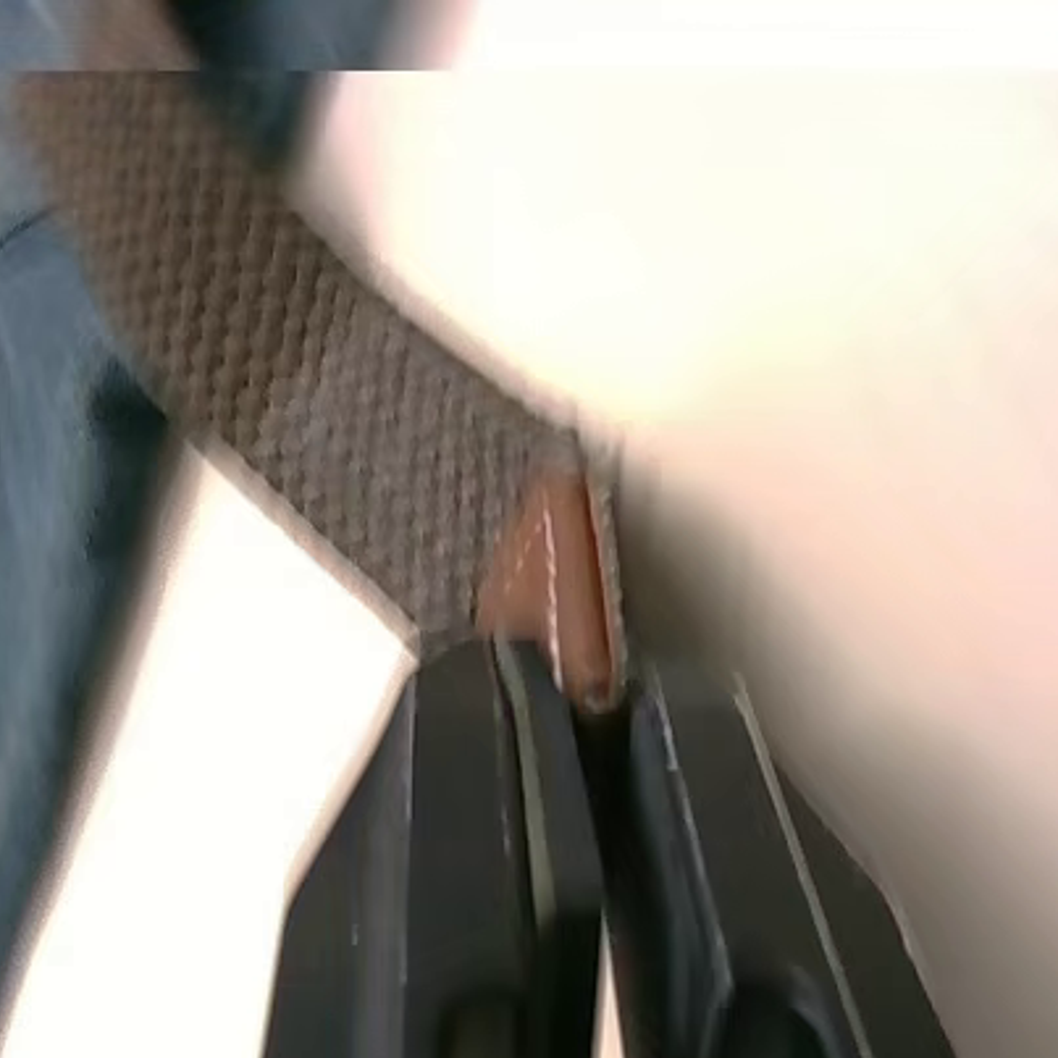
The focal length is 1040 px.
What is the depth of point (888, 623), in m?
0.084
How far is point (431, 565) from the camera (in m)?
0.111
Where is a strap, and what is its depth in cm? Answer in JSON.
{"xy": [468, 510], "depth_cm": 11.1}
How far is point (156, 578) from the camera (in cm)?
16.3
